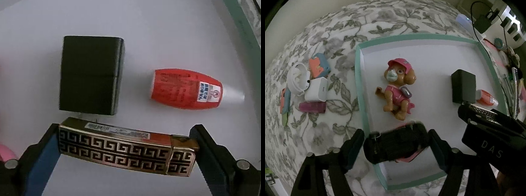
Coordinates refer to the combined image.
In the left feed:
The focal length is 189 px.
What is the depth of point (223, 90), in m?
0.124
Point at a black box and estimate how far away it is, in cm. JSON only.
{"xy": [91, 76], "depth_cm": 11.9}
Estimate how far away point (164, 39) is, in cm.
15.3
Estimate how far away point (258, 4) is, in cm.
15.7
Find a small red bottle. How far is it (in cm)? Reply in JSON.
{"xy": [185, 88], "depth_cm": 12.4}
